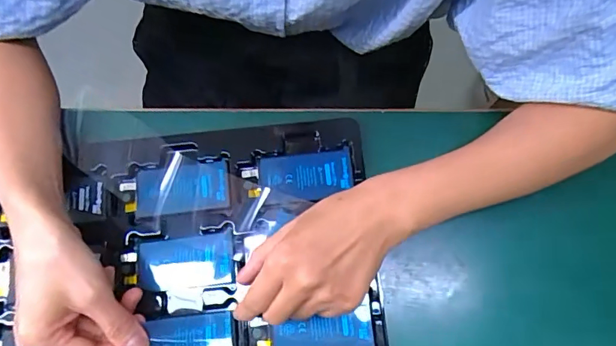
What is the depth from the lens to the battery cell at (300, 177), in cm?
39.6
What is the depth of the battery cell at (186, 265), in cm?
38.5
